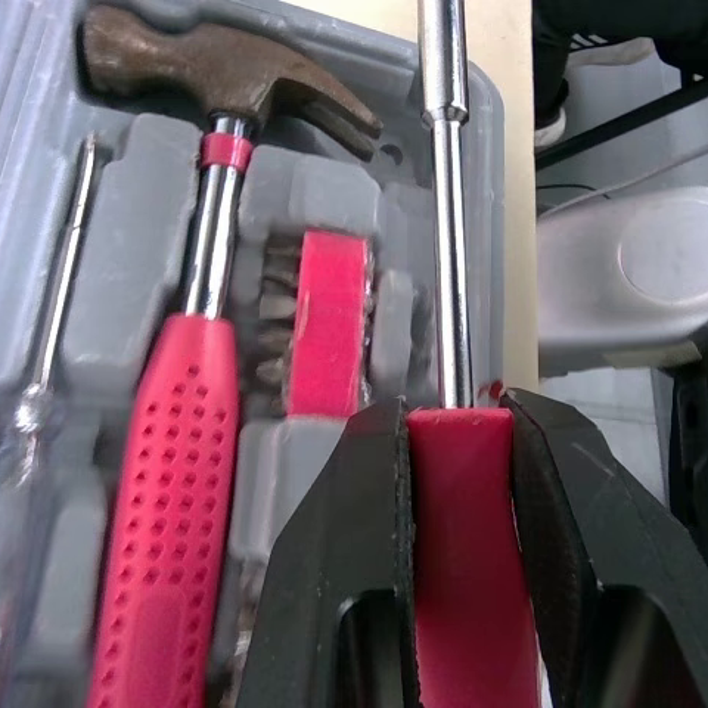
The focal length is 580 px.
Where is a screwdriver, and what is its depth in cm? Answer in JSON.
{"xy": [446, 251], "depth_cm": 9.8}
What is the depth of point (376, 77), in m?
0.157
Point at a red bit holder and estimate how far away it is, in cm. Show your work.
Pixel: (331, 316)
Edges: (321, 415), (340, 234)
Size in pixels = √((340 − 321)² + (415 − 234)²) = 182 px
Actual size ≈ 4.3 cm
Depth = focal length × actual size ÷ size in pixels = 580 × 4.3 ÷ 182 = 13.7 cm
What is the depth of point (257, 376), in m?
0.130
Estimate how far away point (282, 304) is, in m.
0.133
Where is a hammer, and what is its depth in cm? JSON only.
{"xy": [179, 428], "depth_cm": 11.3}
